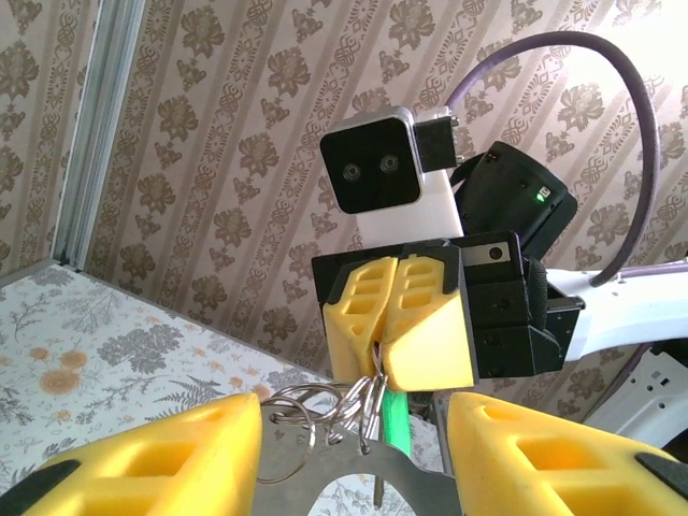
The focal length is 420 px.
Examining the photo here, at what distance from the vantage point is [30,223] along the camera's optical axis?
0.65 m

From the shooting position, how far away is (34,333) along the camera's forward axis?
0.54 m

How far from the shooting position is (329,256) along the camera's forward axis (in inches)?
8.30

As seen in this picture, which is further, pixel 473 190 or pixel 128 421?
pixel 128 421

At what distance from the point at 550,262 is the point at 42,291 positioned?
2.630 feet

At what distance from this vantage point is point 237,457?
7.8 centimetres

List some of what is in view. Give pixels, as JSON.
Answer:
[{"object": "key", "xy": [395, 421]}]

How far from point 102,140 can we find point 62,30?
6.66 inches

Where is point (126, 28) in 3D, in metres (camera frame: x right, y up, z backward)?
(-0.331, 0.344, -0.619)

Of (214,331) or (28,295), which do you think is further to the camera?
(214,331)

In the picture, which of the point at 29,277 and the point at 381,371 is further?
the point at 29,277

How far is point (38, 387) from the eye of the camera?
47.9cm

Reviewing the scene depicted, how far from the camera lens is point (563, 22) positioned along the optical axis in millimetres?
586

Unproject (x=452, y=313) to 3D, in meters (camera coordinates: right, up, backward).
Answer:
(0.035, -0.018, -0.140)

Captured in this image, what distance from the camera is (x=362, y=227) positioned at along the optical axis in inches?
8.34

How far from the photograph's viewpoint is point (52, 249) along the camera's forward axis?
72.5cm

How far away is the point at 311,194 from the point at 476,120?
283mm

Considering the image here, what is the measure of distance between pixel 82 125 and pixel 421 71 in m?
0.54
